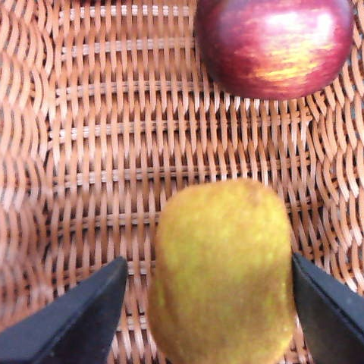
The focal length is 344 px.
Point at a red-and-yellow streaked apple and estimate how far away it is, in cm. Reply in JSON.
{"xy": [276, 42], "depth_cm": 13.0}
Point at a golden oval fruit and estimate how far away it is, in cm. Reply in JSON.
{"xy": [223, 273], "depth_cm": 10.9}
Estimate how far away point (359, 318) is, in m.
0.080
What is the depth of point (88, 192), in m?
0.160
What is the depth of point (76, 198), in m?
0.158
